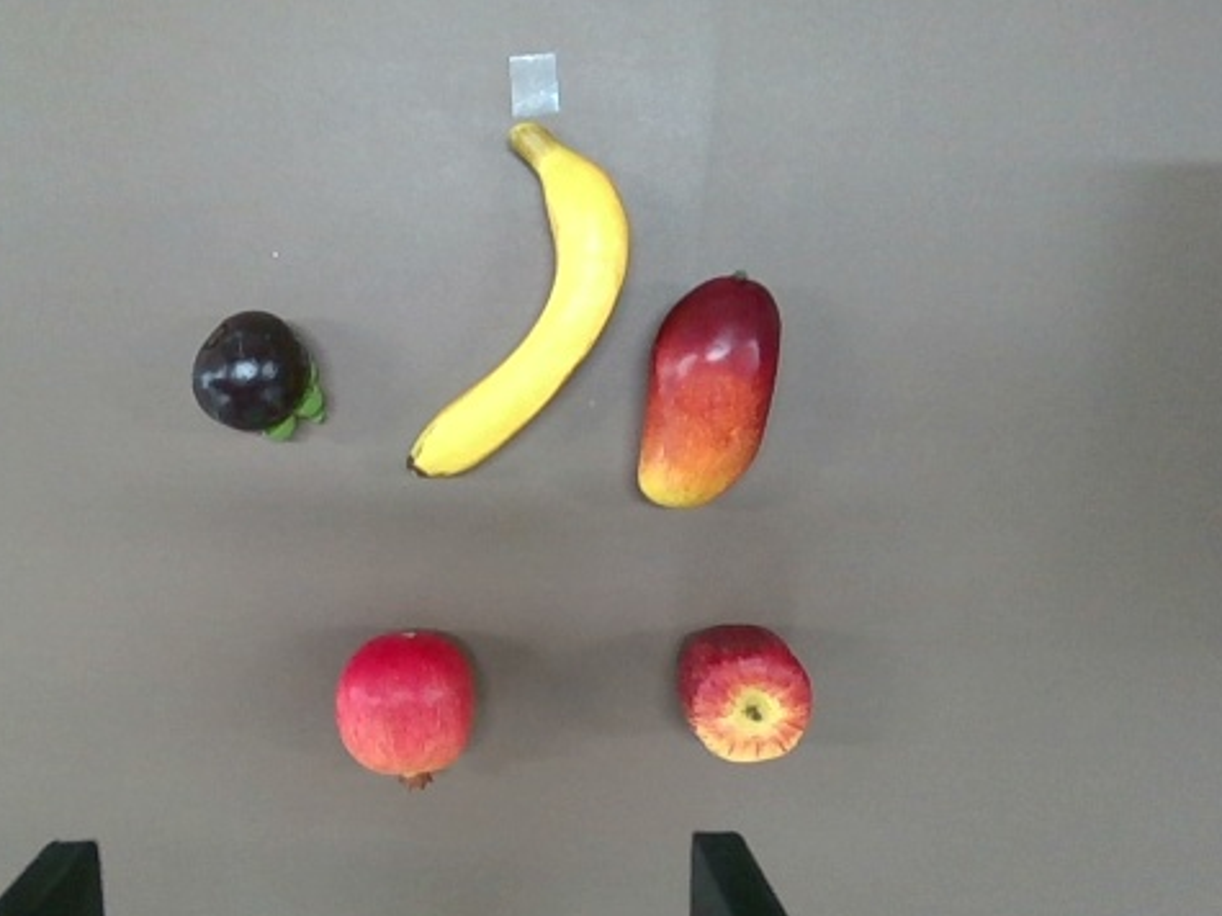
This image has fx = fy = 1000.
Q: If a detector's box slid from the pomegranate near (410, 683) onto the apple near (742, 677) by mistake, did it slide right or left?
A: Right.
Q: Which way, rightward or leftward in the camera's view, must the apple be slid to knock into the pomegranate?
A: Leftward.
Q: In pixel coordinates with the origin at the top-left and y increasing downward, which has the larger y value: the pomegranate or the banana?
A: The pomegranate.
